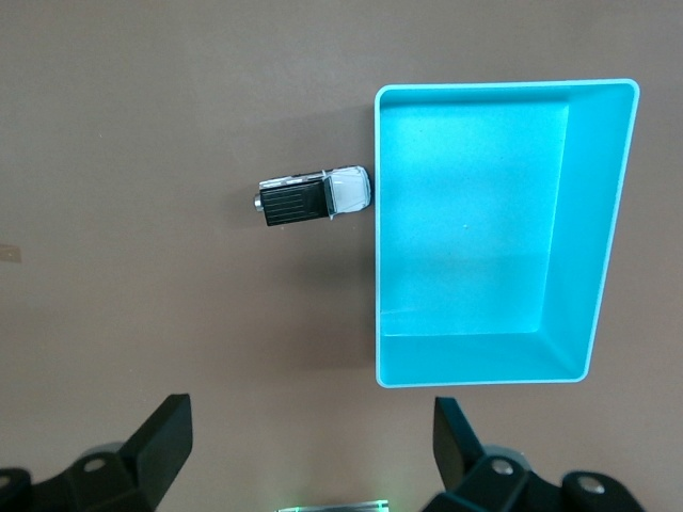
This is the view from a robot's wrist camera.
**Which of the spot at pixel (465,421) and the spot at pixel (84,70) is at the greater distance from the camera? Format: JSON**
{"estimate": "spot at pixel (84,70)"}

**What distance separates the spot at pixel (220,399) from the camera? [m] No need to be exact. Format: JSON**
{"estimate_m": 0.59}

**Which of these two is further from the camera: the spot at pixel (247,282), the spot at pixel (290,49)? Format: JSON**
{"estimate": "spot at pixel (247,282)"}

**For this image, determine the depth of the spot at pixel (634,68). [m] No need to be exact. Format: JSON**
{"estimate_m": 0.46}

**Does the spot at pixel (260,224) lie beyond 0.3 metres of the camera? Format: JSON**
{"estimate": true}

